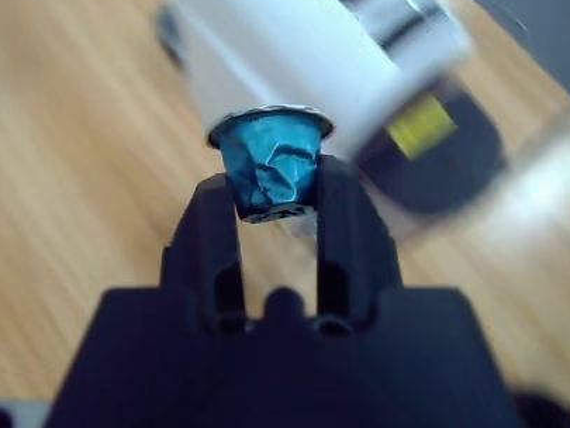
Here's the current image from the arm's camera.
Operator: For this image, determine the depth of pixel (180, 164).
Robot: Pixel (180, 164) sits about 401 mm away.
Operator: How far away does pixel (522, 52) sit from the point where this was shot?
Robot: About 544 mm.
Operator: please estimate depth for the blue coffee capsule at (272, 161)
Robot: It's roughly 106 mm from the lens.
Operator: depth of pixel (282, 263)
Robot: Estimated at 389 mm.
